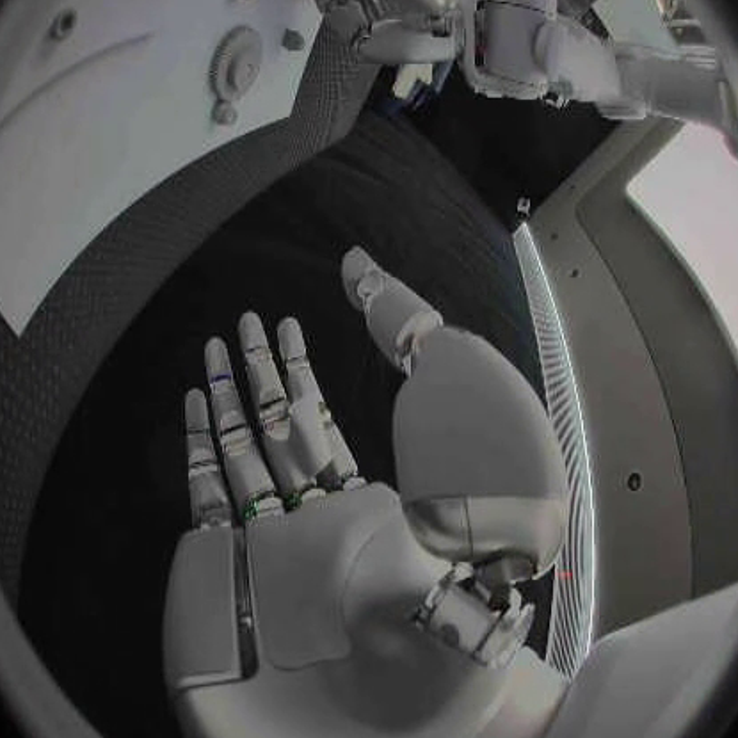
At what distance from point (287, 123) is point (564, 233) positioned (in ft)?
9.124

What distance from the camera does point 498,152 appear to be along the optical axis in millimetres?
2027

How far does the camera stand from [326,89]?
12.49 inches

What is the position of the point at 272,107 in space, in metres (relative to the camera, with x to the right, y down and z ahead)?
(-0.131, -0.281, 0.228)

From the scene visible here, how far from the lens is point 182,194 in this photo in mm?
184

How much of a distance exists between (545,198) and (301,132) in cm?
329.6

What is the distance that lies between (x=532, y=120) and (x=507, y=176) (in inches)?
25.61

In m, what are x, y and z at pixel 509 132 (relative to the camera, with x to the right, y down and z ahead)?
(1.594, -2.090, 1.863)

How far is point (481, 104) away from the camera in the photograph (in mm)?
1747

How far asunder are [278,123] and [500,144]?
291.6cm

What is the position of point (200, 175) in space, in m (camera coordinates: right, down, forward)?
(-0.194, -0.174, 0.193)

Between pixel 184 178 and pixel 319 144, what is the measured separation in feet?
1.372

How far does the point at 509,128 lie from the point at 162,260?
317.7cm

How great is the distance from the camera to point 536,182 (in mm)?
2126

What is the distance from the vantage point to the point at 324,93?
12.68 inches

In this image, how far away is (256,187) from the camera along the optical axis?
1.112 feet

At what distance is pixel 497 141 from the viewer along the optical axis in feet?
6.430

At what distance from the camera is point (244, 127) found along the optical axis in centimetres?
20.7
